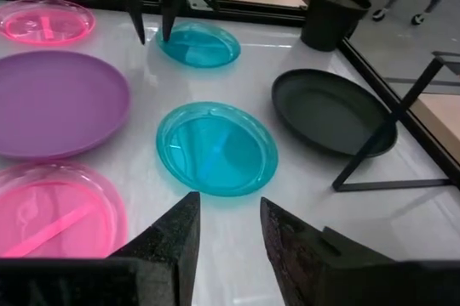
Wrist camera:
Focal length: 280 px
### Which side of the translucent pink plate located at (42,211) would you tap to send it away from the middle of the picture, right or left? Answer in JSON.
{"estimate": "right"}

### Hooking the translucent pink plate located at (42,211) and towing it leftward across the picture would take it which way, away from the centre or toward the centre? Answer in JSON.
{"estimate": "away from the centre"}

